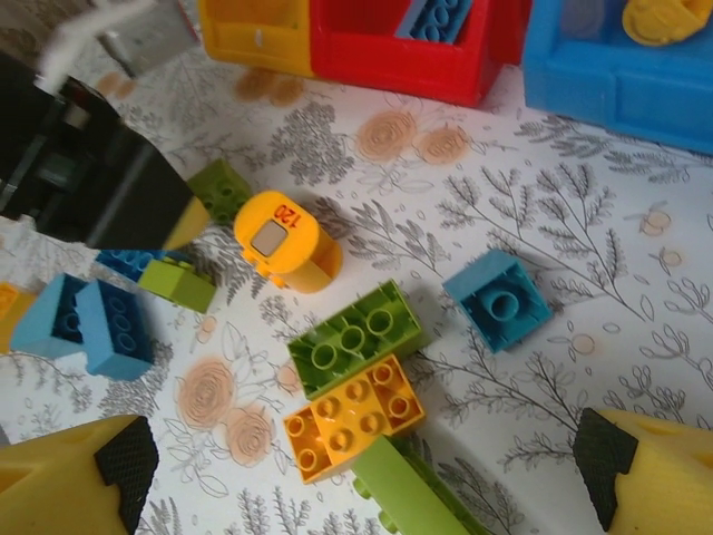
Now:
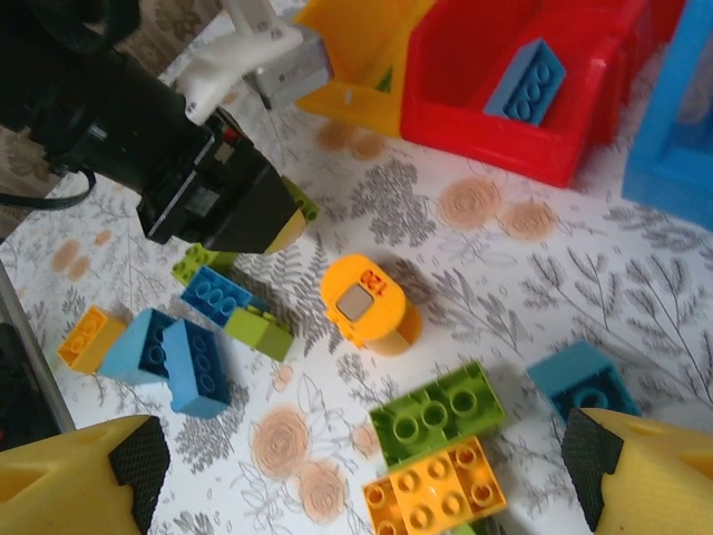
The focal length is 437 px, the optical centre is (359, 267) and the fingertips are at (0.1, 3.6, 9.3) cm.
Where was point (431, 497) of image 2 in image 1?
[351, 419]
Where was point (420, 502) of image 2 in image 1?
[340, 425]
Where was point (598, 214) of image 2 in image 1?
[510, 131]
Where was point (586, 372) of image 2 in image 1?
[495, 274]
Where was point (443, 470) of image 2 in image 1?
[362, 391]
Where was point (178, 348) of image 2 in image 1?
[92, 309]
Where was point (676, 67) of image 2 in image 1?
out of view
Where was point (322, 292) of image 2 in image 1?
[236, 232]
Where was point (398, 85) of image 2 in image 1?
[304, 17]
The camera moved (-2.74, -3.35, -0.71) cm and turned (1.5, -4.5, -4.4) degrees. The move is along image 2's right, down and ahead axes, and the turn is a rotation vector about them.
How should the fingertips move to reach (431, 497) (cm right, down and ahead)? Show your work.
In image 1: (351, 419)
Lens distortion: small
With the camera's turn undone = (351, 419) rotated by (-1.5, 4.5, 4.4) degrees = (373, 432)
Shift in y = 432 − 497 = -65 px
Pixels from centre = 432 − 267 = 165 px
Depth = (focal length × move down − pixels from centre × move ahead) / shift = (437 × (-3.35) − 165 × (-0.71)) / (-65) = (-1463.95 − (-117.15)) / (-65) = -1346.8 / (-65) = 20.7 cm
Right of the camera ≈ 3.4 cm
Down from the camera ≈ 11.1 cm
Offset = (right, down, depth) − fingertips = (3.4, 11.1, 20.7) − (0.1, 3.6, 9.3) = (3.3, 7.5, 11.4) cm
Would closing now pinch that exact spot? no
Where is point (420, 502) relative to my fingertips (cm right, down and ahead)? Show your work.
In image 1: (340, 425)
Lens distortion: small
With the camera's turn undone = (340, 425) rotated by (-1.5, 4.5, 4.4) degrees = (362, 437)
Shift in y = 437 − 502 = -65 px
Pixels from centre = 437 − 267 = 170 px
Depth = (focal length × move down − pixels from centre × move ahead) / shift = (437 × (-3.35) − 170 × (-0.71)) / (-65) = (-1463.95 − (-120.7)) / (-65) = -1343.25 / (-65) = 20.7 cm
Right of the camera = (x − centre x) × depth / focal length = (420 − 359) × 20.7 / 437 = 2.9 cm
Down from the camera = (y − centre y) × depth / focal length = (502 − 267) × 20.7 / 437 = 11.1 cm
Offset = (right, down, depth) − fingertips = (2.9, 11.1, 20.7) − (0.1, 3.6, 9.3) = (2.8, 7.5, 11.4) cm
Would closing now pinch that exact spot? no
